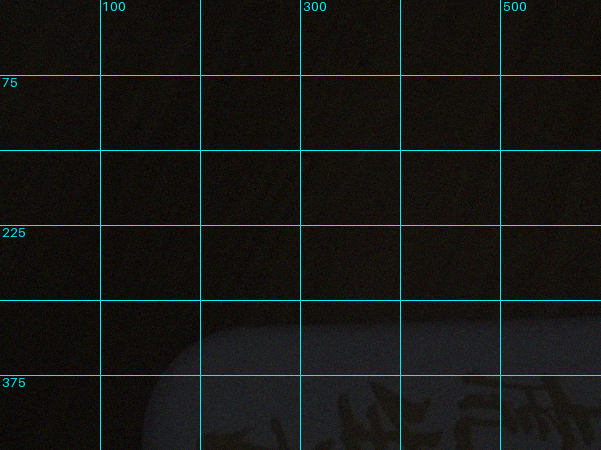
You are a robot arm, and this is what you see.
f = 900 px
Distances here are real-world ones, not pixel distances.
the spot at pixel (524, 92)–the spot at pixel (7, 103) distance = 14.3 cm.
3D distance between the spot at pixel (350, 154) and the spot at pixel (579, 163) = 6.3 cm.
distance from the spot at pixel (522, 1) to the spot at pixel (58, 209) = 14.1 cm.
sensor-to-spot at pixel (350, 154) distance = 24.8 cm.
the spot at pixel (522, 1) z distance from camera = 25.3 cm.
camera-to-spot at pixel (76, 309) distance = 24.7 cm.
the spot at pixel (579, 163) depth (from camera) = 23.8 cm.
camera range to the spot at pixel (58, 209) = 25.6 cm.
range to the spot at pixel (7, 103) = 26.6 cm.
